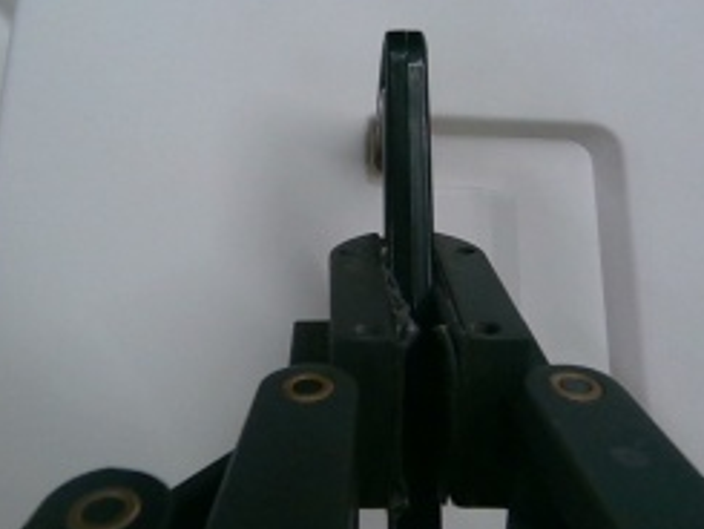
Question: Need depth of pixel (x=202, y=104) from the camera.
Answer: 0.171 m

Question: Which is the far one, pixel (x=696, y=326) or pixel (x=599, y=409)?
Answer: pixel (x=696, y=326)

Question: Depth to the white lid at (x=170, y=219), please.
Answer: 0.164 m

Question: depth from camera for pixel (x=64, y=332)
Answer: 0.150 m

